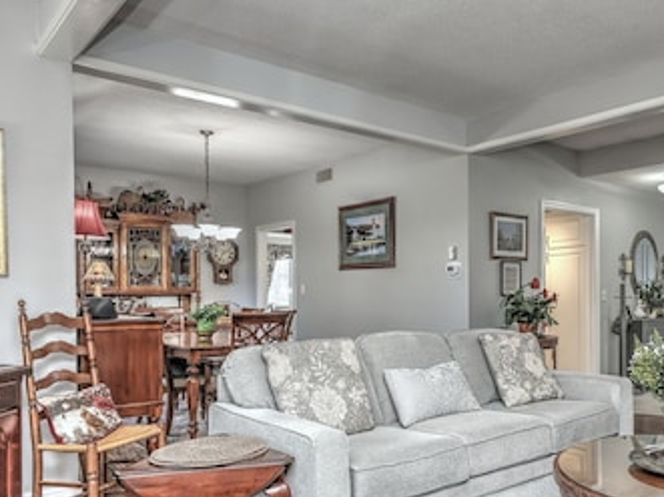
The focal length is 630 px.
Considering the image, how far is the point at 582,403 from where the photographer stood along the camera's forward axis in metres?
3.33

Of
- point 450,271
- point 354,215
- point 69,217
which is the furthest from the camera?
point 354,215

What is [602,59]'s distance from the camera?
4.09 metres

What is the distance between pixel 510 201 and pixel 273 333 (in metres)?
2.54

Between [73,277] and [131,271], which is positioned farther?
[131,271]

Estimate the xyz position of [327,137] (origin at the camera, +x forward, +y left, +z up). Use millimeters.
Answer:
(6192, -1, 1044)

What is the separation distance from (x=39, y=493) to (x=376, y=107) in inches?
135

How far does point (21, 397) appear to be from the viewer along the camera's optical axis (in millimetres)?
3339

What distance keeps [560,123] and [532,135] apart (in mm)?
312

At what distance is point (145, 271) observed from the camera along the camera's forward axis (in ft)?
25.4

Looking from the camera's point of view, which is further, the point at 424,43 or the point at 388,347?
the point at 424,43

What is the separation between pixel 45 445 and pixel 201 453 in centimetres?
132

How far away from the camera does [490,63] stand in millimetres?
4278

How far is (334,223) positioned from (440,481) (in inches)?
196

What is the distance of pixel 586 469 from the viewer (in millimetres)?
2104

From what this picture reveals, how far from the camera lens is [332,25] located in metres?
3.83

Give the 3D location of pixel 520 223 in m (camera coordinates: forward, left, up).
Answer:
(5.90, -1.83, 0.25)

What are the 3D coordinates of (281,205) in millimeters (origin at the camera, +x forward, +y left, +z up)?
(8272, 577, 525)

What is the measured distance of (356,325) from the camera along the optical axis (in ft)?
22.5

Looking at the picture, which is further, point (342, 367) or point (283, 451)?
point (342, 367)

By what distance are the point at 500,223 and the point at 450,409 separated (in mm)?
2947

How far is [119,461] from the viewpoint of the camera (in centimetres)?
451

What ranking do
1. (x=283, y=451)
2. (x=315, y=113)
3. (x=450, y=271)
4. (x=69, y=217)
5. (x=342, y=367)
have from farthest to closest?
(x=450, y=271)
(x=315, y=113)
(x=69, y=217)
(x=342, y=367)
(x=283, y=451)
